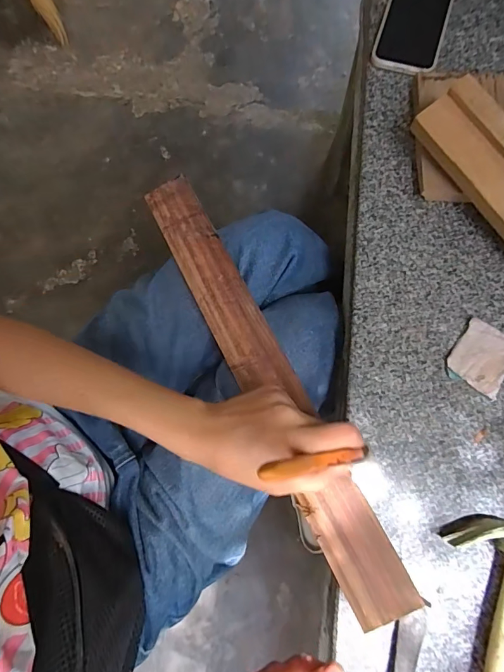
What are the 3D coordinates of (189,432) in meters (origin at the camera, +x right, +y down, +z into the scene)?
(-0.050, 0.076, 0.311)

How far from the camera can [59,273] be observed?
107.8 centimetres

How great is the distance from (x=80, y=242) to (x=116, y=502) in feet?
2.958

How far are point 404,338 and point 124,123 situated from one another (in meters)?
1.161

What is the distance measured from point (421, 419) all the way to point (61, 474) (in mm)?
348

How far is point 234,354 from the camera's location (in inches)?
15.73

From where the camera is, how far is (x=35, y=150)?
3.883ft

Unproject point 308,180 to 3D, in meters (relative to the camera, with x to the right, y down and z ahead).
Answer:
(0.157, -0.439, 1.086)

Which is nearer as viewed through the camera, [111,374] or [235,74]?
[111,374]

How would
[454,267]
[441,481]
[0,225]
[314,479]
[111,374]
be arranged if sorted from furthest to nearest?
[0,225]
[454,267]
[441,481]
[111,374]
[314,479]

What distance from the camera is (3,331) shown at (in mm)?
338

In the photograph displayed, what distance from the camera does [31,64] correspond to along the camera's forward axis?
4.037 feet

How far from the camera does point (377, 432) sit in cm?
39.3

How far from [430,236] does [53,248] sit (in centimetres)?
103.0

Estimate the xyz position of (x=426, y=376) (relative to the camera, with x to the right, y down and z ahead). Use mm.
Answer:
(178, 40, 404)

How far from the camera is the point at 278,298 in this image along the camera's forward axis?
48.0 cm

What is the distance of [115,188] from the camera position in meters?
1.154

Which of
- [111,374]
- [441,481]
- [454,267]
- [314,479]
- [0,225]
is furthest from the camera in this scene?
[0,225]

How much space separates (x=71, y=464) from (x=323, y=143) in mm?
1083

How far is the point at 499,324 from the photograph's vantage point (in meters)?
0.413

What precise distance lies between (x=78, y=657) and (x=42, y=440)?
17.9cm

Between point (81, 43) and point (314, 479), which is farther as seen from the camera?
point (81, 43)

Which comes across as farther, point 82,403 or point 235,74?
point 235,74
